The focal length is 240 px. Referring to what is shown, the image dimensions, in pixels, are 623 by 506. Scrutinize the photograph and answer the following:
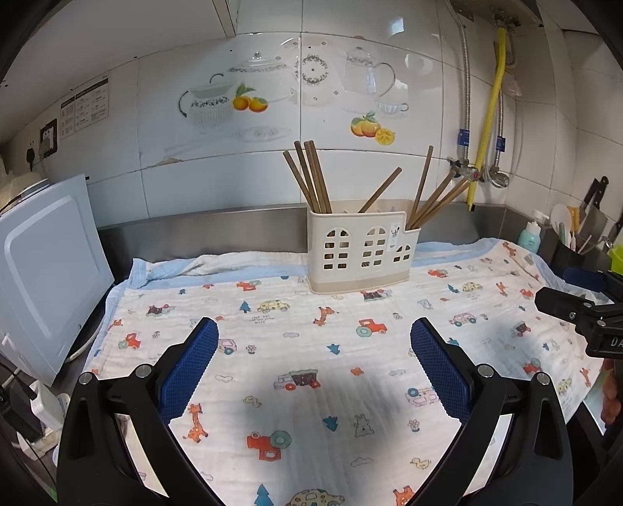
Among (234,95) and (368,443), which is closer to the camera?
(368,443)

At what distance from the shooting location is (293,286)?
418 mm

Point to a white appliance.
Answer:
(47, 273)

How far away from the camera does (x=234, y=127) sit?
38.4 centimetres

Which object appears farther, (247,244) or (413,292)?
(247,244)

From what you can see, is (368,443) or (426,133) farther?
(426,133)

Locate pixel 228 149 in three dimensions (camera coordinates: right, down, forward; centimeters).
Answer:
(-16.1, -19.3, 40.2)

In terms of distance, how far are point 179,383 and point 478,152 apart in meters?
0.701

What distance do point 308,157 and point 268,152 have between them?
6.84 inches

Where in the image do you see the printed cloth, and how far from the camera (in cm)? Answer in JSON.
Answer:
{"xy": [304, 350], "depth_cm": 29.4}

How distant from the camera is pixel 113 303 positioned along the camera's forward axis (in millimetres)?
329

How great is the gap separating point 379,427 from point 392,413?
0.073 feet

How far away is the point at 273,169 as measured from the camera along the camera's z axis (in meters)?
0.439

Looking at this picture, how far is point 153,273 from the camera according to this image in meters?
0.412

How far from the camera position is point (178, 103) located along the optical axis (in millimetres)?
334

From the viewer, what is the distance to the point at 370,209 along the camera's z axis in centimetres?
41.1

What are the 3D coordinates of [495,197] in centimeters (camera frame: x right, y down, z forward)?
(55.9, -16.7, 57.0)

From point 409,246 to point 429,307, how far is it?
0.368 ft

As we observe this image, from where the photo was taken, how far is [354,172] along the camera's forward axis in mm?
472

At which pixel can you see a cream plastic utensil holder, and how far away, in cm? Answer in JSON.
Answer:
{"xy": [360, 251], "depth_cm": 37.4}
